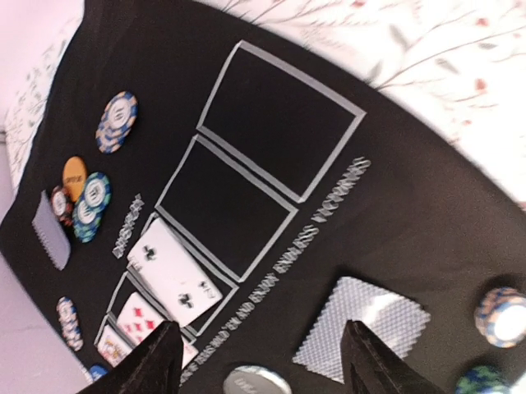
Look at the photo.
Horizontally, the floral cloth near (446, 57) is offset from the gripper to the right.
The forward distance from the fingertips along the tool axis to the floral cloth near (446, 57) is 11.2 centimeters.
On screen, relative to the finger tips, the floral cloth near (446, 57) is higher.
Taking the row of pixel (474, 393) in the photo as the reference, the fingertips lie above it.
